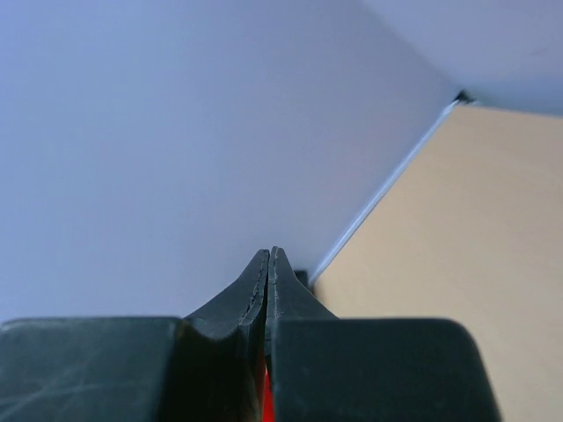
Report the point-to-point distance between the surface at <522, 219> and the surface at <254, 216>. 19.3 inches.
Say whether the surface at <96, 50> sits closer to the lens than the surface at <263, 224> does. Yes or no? Yes.
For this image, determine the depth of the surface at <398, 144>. 28.3 inches.
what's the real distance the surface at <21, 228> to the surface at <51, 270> 4.4 inches.
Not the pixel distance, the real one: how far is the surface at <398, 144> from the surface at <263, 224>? 13.0 inches.
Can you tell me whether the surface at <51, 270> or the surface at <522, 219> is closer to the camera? The surface at <522, 219>.
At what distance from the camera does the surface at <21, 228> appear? 28.1 inches.
